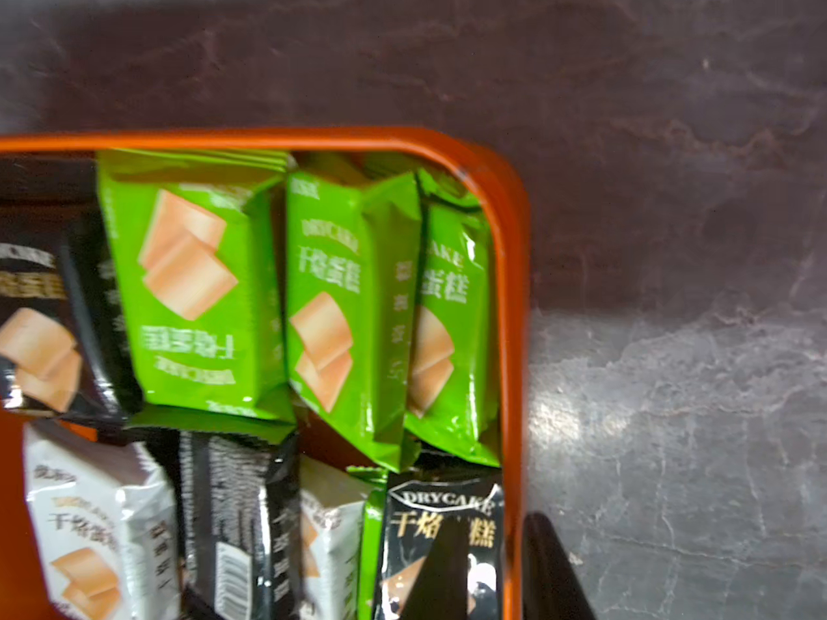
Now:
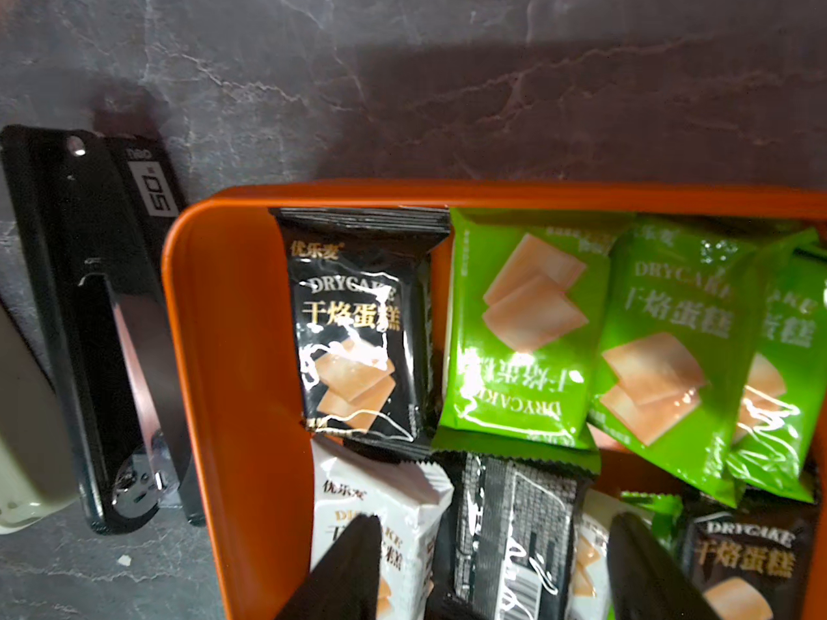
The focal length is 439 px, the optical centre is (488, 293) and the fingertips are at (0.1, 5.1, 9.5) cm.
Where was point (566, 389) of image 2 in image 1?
[234, 355]
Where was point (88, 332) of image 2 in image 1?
out of view
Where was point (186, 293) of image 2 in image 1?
out of view
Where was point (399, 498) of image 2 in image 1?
[103, 479]
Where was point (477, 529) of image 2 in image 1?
[195, 510]
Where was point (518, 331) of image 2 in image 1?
[179, 296]
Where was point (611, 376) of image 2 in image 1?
[299, 342]
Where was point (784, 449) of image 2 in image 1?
[462, 411]
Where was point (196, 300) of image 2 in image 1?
out of view
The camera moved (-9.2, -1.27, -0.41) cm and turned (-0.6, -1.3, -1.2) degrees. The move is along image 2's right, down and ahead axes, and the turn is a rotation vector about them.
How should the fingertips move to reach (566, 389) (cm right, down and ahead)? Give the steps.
Match in image 1: (234, 355)
Lens distortion: small
With the camera's turn undone = (234, 355) rotated by (0.6, 1.3, 1.2) degrees = (246, 344)
Parallax in x = 246 - 566 = -320 px
Pixels from centre = 246 - 488 = -242 px
Depth = (focal length · move right - pixels from centre · move ahead) / parallax = (439 · (-9.2) - (-242) · (-0.41)) / (-320) = (-4038.8 - 99.22) / (-320) = -4138.02 / (-320) = 12.9 cm
Right of the camera ≈ 2.3 cm
Down from the camera ≈ 2.6 cm
From the fingertips = (right, down, depth) - fingertips = (2.3, 2.6, 12.9) - (0.1, 5.1, 9.5) = (2.2, -2.5, 3.4) cm
Would closing now pinch that exact spot? no
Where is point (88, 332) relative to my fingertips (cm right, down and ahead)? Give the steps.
Match in image 1: out of view, so can't triangulate
Depth by eye ≈ 16.2 cm
Right of the camera = (x - centre x) · depth / focal length = (88 - 488) · 16.2 / 439 = -14.8 cm
Down from the camera = (y - centre y) · depth / focal length = (332 - 293) · 16.2 / 439 = 1.4 cm
From the fingertips = (right, down, depth) - fingertips = (-14.8, 1.4, 16.2) - (0.1, 5.1, 9.5) = (-14.9, -3.7, 6.7) cm
Would closing now pinch that exact spot? no
